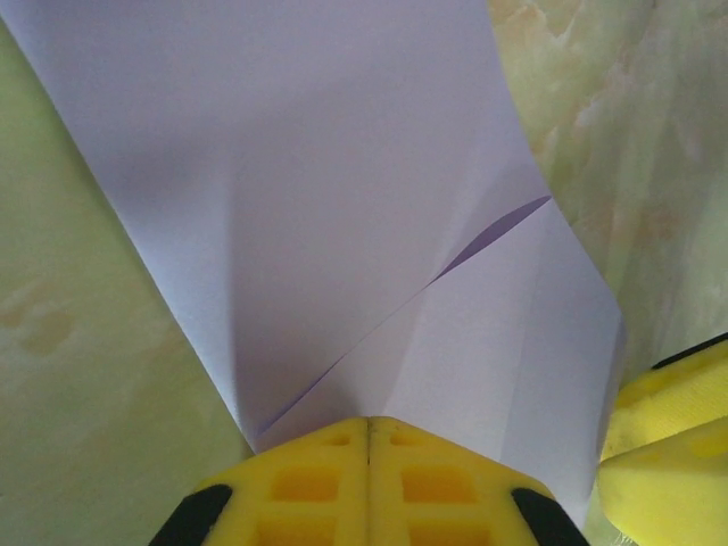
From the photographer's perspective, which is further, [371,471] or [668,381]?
[668,381]

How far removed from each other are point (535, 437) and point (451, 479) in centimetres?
7.2

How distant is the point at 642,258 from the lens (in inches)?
6.30

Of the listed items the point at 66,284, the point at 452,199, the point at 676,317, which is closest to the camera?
the point at 66,284

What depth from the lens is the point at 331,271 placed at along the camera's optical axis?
90mm

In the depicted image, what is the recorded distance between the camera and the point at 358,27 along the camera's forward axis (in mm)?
90

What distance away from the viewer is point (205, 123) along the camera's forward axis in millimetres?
74

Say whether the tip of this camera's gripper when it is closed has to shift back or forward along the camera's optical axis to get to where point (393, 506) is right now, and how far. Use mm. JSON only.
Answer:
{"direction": "back", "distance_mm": 36}

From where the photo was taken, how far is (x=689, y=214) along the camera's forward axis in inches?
7.12

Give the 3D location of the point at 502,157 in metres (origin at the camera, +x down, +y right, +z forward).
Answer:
(-0.030, 0.036, 0.116)

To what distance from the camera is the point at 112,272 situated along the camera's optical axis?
0.069 meters

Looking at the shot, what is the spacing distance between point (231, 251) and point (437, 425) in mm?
66

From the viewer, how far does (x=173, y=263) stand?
0.073 m

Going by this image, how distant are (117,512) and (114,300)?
0.034 m

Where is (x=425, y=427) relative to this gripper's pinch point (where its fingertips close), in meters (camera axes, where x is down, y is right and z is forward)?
(0.007, 0.014, 0.012)

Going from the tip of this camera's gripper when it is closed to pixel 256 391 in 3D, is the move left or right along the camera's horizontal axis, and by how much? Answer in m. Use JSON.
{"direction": "left", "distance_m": 0.021}

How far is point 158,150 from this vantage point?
7.1cm

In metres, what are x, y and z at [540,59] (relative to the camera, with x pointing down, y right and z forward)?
(-0.059, 0.049, 0.123)

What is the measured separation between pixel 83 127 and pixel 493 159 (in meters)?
0.089

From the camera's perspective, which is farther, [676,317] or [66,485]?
[676,317]

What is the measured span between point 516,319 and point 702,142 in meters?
0.133

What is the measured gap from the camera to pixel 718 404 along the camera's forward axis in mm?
131

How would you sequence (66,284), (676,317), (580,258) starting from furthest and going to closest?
(676,317) > (580,258) > (66,284)

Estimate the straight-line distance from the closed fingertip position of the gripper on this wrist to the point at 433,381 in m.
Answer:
0.020

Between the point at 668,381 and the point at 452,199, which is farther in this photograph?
the point at 668,381

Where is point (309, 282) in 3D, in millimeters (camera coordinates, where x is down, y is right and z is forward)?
(2, -11, 87)
